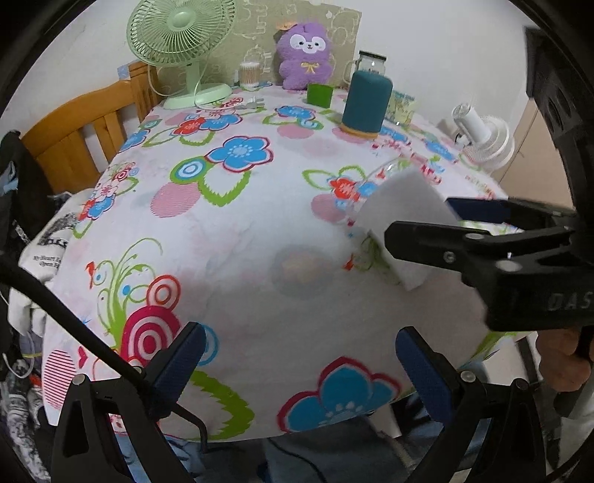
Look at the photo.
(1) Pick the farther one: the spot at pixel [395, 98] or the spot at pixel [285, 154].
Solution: spot at pixel [395, 98]
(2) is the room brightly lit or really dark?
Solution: fairly brightly lit
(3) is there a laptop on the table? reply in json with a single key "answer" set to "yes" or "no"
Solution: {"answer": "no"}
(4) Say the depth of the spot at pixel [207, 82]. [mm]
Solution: 453
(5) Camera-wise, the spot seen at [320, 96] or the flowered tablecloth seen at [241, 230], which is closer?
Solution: flowered tablecloth
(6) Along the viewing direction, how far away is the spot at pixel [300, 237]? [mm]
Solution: 186
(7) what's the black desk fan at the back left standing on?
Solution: the table, but the fan is light green
